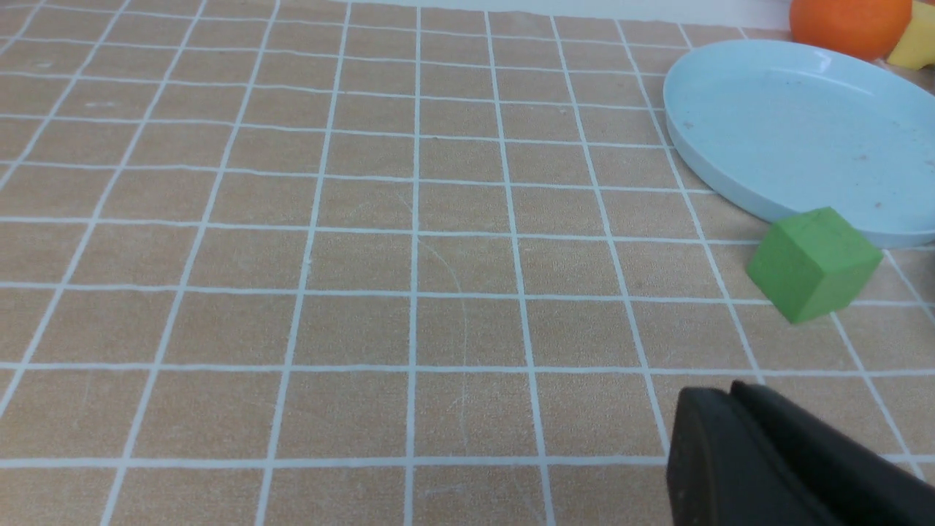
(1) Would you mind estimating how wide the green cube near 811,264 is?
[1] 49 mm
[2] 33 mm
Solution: [1]
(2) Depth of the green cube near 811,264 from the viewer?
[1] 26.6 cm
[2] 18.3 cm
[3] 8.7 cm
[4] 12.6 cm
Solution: [1]
